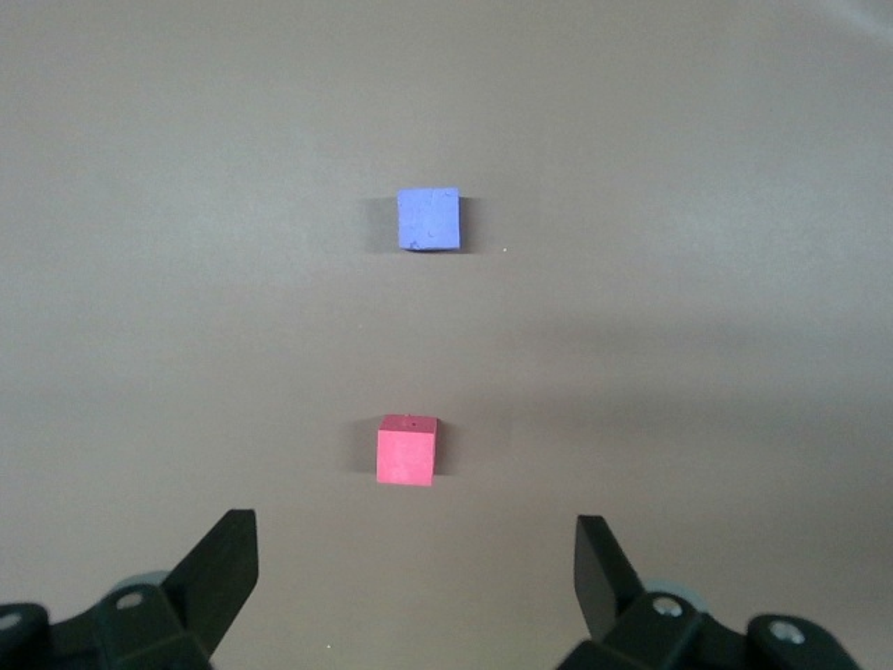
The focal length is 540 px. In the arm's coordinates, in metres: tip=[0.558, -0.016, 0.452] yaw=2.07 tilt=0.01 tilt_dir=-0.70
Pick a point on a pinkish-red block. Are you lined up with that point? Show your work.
Pinkish-red block: pixel (408, 436)
Going straight down, the gripper lands at: (447, 358)
Error right in the picture ≈ -0.043 m
Error up in the picture ≈ -0.076 m
Picture right, in the arm's axes = (cos(yaw), sin(yaw)) = (cos(2.07), sin(2.07)) = (-0.479, 0.878)
Picture up, in the arm's axes = (-sin(yaw), cos(yaw)) = (-0.878, -0.479)
Move = error right × picture right + error up × picture up = -0.043 × (-0.479, 0.878) + (-0.076) × (-0.878, -0.479) = (0.087, -0.001) m
Target = tip + move = (0.558, -0.016) + (0.087, -0.001) = (0.645, -0.017) m
Distance to move = √(0.087² + (-0.001)²) = 0.087 m
Lined up (within 0.02 m)? 0.087 ≥ 0.02, so no
